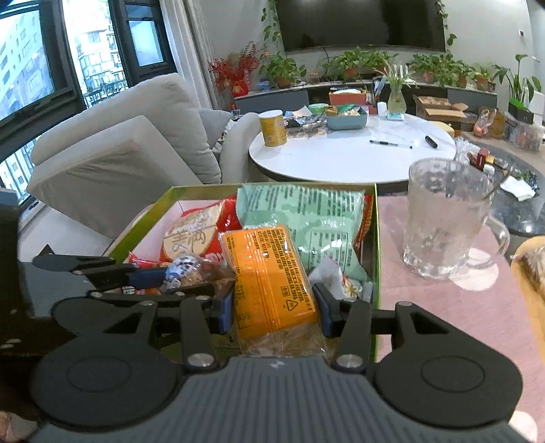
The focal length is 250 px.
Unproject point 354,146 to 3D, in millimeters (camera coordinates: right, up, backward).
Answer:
(256, 257, -761)

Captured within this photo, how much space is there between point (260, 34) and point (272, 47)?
179 millimetres

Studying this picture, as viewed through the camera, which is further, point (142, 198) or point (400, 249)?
point (142, 198)

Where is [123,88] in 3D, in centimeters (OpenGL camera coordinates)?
(-109.2, 98.8, -138.6)

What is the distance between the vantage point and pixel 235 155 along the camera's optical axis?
0.797 metres

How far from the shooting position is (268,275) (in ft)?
0.411

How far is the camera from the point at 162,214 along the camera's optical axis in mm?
332

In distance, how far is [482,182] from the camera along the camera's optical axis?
0.178m

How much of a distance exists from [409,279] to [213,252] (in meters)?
0.203

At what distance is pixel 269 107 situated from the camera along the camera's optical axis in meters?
2.146

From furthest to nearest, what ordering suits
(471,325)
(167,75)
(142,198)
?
(142,198) > (167,75) > (471,325)

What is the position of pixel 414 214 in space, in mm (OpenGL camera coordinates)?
(130, 11, -210)

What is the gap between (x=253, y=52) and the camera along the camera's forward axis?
6.398 feet

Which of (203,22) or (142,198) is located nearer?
(142,198)

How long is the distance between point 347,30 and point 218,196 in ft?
7.673

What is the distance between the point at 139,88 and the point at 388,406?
25.31 inches

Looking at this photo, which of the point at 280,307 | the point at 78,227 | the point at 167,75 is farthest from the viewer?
the point at 78,227

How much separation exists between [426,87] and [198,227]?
245.7cm

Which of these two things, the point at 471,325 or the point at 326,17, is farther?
the point at 326,17

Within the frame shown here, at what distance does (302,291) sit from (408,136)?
87.6 cm

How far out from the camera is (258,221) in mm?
224

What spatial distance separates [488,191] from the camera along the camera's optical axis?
167 mm

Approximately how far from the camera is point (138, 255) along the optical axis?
0.947ft
